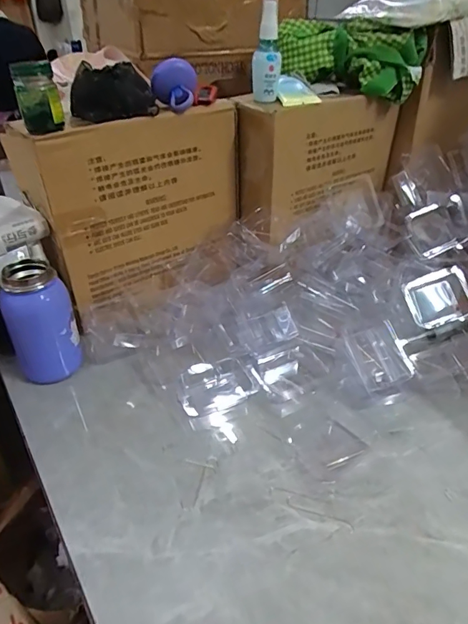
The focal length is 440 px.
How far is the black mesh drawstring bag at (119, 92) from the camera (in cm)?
53.5
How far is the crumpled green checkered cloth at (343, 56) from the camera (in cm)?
66.6
